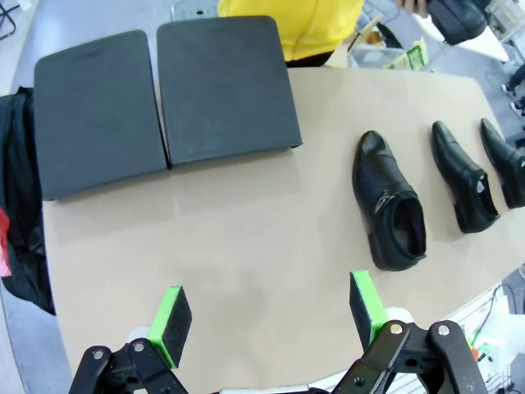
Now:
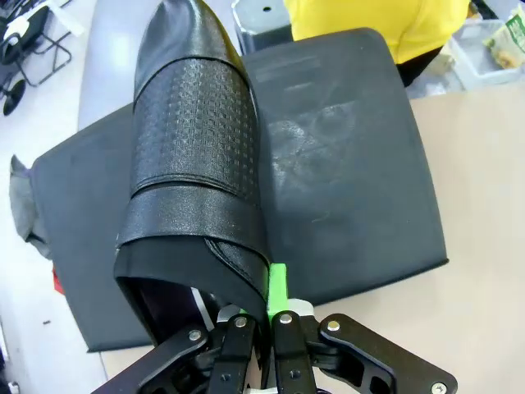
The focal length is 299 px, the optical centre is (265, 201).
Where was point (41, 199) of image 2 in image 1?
[39, 87]
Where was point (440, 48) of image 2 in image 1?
[330, 52]
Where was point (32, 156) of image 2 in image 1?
out of view
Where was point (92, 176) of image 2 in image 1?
[87, 72]
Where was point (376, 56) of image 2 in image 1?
[269, 32]
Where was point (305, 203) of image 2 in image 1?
[218, 99]
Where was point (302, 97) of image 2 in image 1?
[224, 46]
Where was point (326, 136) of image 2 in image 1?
[234, 67]
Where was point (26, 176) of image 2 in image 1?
out of view
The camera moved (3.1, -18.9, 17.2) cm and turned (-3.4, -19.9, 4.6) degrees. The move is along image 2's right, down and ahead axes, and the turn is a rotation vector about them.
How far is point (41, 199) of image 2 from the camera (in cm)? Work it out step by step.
In image 1: (39, 87)
Lens distortion: too large to triangulate
Depth: about 29.7 cm
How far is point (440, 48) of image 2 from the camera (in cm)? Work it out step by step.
In image 1: (330, 52)
Lens distortion: too large to triangulate
Depth: about 53.4 cm
